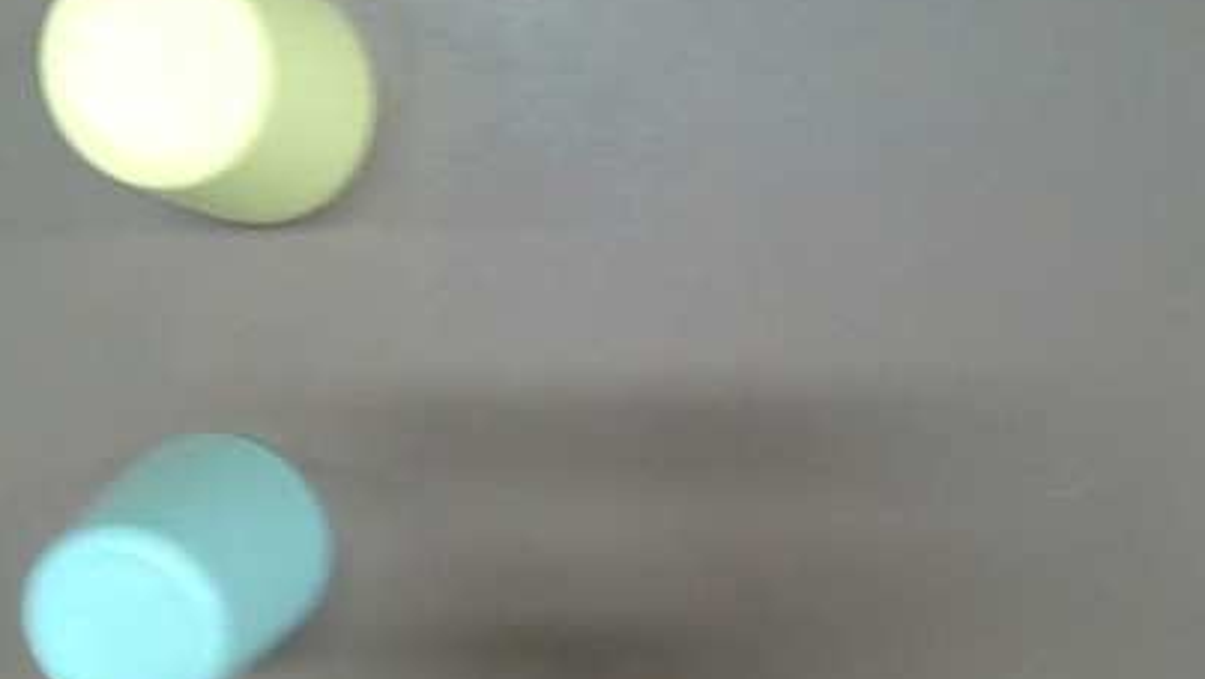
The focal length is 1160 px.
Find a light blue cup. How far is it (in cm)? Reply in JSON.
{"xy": [195, 563], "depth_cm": 31.4}
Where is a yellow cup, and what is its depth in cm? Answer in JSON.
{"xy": [207, 79], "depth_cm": 27.7}
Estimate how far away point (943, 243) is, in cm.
35.9
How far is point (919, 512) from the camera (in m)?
0.380
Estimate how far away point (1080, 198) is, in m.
0.355
